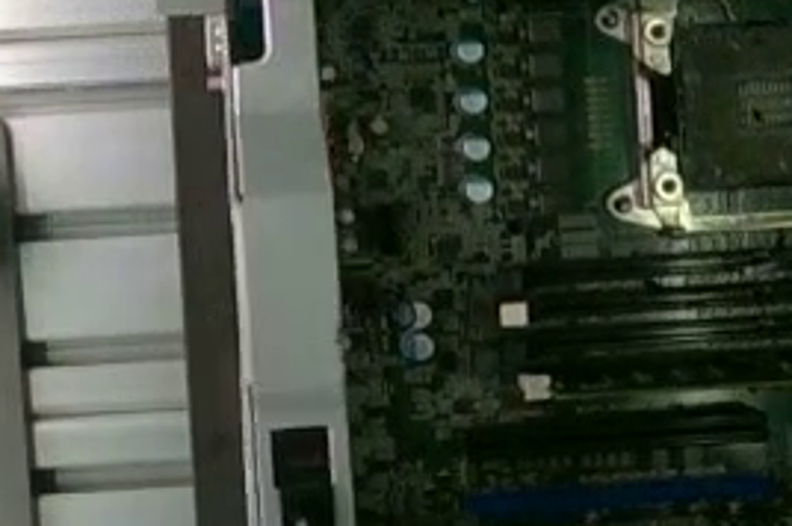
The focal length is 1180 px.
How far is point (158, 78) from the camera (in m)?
0.372
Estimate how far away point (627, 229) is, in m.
0.352
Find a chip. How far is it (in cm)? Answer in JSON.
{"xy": [775, 96], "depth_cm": 35.2}
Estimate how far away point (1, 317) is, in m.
0.364
